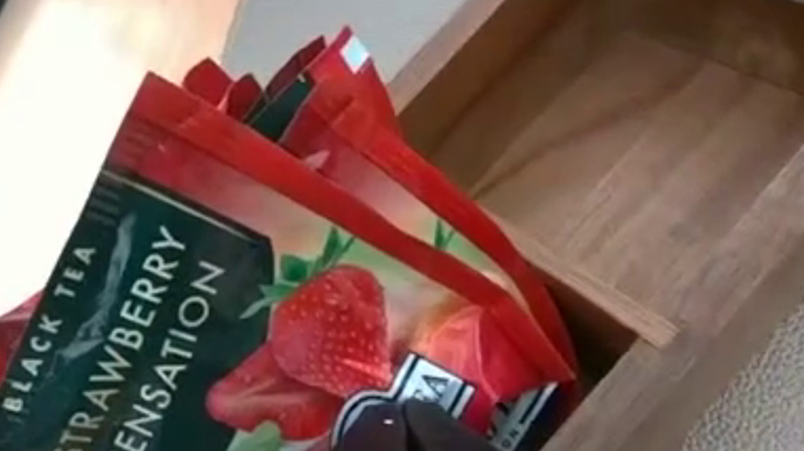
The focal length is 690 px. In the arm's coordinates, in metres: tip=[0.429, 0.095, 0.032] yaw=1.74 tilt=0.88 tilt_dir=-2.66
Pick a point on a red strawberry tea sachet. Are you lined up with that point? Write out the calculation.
Red strawberry tea sachet: pixel (250, 312)
Going straight down, the gripper lands at: (396, 418)
Error right in the image ~ -0.015 m
Error up in the image ~ 0.011 m
Image right, in the arm's axes = (cos(yaw), sin(yaw)) = (cos(1.74), sin(1.74)) = (-0.168, 0.986)
Image up, in the arm's axes = (-sin(yaw), cos(yaw)) = (-0.986, -0.168)
Move = error right * image right + error up * image up = -0.015 * (-0.168, 0.986) + 0.011 * (-0.986, -0.168) = (-0.008, -0.017) m
Target = tip + move = (0.429, 0.095) + (-0.008, -0.017) = (0.421, 0.078) m
Distance to move = sqrt((-0.008)**2 + (-0.017)**2) = 0.019 m
Lined up (within 0.02 m)? 0.019 < 0.02, so yes
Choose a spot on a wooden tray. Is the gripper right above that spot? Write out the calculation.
Wooden tray: pixel (661, 95)
Going straight down, the gripper lands at: (396, 418)
Error right in the image ~ 0.057 m
Error up in the image ~ 0.078 m
Image right, in the arm's axes = (cos(yaw), sin(yaw)) = (cos(1.74), sin(1.74)) = (-0.168, 0.986)
Image up, in the arm's axes = (-sin(yaw), cos(yaw)) = (-0.986, -0.168)
Move = error right * image right + error up * image up = 0.057 * (-0.168, 0.986) + 0.078 * (-0.986, -0.168) = (-0.086, 0.043) m
Target = tip + move = (0.429, 0.095) + (-0.086, 0.043) = (0.343, 0.138) m
Distance to move = sqrt((-0.086)**2 + 0.043**2) = 0.096 m
Lined up (within 0.02 m)? 0.096 >= 0.02, so no
